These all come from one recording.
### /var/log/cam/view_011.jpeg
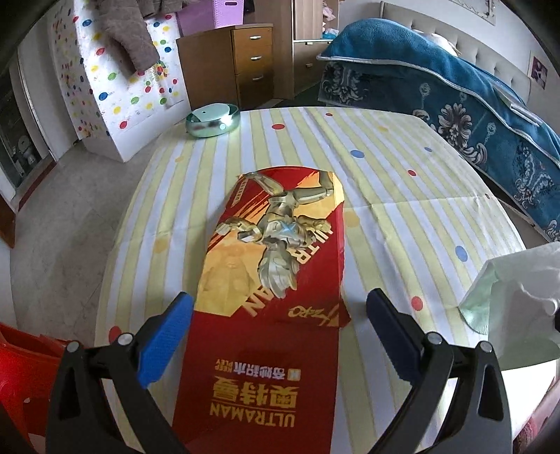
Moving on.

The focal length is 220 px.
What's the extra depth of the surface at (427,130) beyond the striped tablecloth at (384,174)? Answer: Estimated 74 mm.
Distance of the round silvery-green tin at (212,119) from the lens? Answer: About 210 mm.
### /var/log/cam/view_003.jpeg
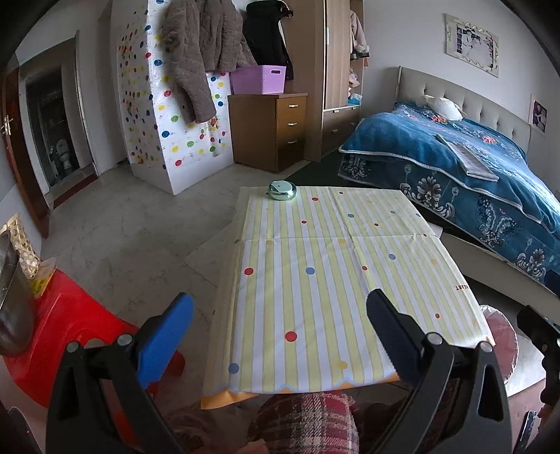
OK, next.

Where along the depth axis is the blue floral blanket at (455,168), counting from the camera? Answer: The blue floral blanket at (455,168) sits about 466 mm away.
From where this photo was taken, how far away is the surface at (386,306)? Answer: The surface at (386,306) sits about 88 mm away.
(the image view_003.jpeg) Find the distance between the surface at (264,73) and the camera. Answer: Maybe 1123 mm.
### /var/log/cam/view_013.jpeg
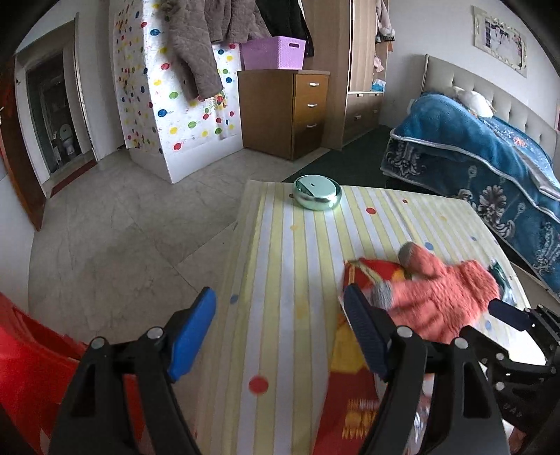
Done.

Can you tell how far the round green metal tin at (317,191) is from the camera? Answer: That's 278 mm.
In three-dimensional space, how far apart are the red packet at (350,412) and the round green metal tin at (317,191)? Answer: Just about 251 mm.
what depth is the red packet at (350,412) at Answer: That's 113 mm.
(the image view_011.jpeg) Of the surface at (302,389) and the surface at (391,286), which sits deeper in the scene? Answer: The surface at (391,286) sits farther back.
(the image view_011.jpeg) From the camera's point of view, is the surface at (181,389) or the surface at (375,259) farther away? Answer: That would be the surface at (375,259).
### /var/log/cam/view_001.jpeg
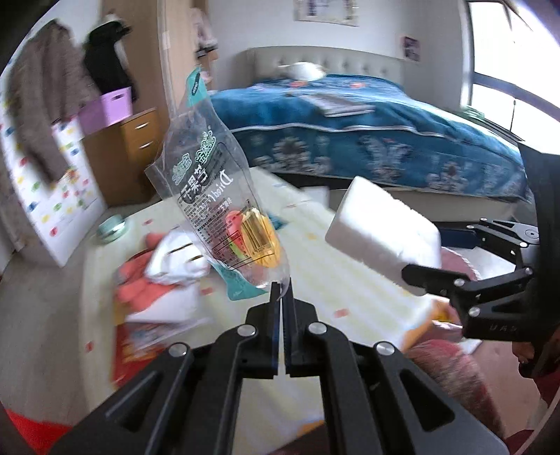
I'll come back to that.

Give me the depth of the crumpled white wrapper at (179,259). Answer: Around 241 mm.
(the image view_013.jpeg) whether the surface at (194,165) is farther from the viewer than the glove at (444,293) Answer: Yes
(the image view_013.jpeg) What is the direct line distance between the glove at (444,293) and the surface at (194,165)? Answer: They're about 1356 mm apart.
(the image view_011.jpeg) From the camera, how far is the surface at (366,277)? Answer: Its depth is about 121 mm.
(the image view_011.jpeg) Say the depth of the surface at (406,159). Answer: The camera is 196 mm from the surface at (406,159).
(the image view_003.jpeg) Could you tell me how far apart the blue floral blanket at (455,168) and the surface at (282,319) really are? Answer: About 644 mm.
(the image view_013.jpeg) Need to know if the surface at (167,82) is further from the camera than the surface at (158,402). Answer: Yes
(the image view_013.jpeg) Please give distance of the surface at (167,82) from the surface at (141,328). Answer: Somewhere around 1132 mm.
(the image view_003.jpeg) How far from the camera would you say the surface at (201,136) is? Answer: It's about 1327 mm away.
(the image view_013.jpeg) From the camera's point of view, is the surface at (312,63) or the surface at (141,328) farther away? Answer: The surface at (312,63) is farther.
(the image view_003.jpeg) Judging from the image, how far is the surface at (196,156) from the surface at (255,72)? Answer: That's roughly 728 mm.
